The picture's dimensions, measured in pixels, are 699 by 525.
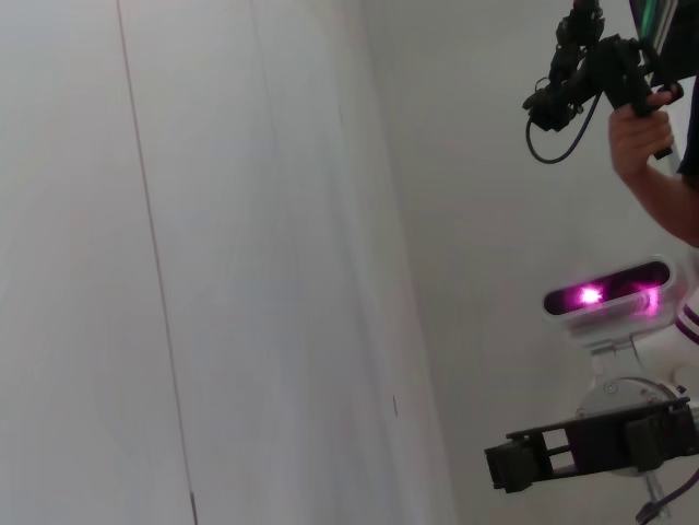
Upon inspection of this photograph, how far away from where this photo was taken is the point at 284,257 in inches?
41.15

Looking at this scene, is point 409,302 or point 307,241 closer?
point 307,241

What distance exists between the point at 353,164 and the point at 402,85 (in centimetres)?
51.6

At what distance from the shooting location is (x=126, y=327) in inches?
26.07

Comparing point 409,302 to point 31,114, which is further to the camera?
point 409,302

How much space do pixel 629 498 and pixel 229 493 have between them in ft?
4.109

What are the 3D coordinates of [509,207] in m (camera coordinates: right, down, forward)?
(0.449, -0.158, 1.795)

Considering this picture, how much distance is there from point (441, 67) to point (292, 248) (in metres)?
1.025

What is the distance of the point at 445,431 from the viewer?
1824 mm

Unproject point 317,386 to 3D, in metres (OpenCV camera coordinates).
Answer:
(-0.040, 0.194, 1.068)

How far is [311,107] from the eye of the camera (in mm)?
1320

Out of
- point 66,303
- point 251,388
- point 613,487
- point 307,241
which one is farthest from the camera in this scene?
point 613,487

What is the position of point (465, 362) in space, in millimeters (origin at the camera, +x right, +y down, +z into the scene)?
(336, 263, 1815)

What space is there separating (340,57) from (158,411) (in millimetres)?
1127

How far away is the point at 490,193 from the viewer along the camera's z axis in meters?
1.814

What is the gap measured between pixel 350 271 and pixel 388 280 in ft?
0.891

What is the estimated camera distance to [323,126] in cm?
137.2

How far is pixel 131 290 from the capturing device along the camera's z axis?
2.232 feet

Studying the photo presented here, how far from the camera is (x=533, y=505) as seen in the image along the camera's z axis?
173.5cm

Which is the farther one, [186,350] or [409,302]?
[409,302]

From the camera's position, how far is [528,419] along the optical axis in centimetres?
175.0

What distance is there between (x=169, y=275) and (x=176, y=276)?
0.039ft

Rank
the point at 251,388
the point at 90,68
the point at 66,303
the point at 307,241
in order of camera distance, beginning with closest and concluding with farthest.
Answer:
1. the point at 66,303
2. the point at 90,68
3. the point at 251,388
4. the point at 307,241
